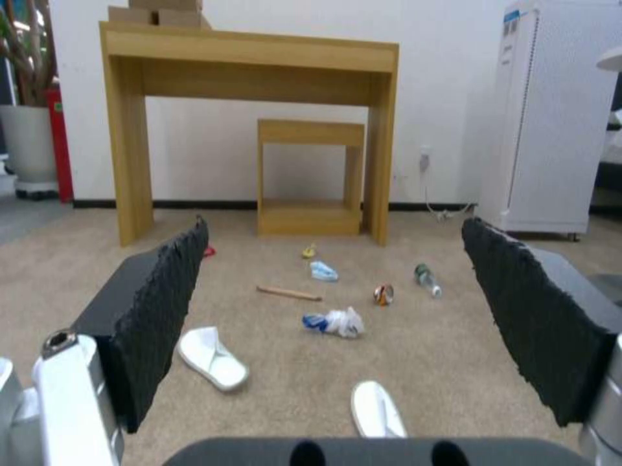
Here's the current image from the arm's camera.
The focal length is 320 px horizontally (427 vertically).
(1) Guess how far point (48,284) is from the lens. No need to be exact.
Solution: 1.2 m.
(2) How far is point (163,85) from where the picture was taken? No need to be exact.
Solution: 1.7 m.
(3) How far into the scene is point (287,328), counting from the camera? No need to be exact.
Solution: 1.0 m.
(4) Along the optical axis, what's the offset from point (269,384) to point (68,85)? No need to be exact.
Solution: 1.1 m.
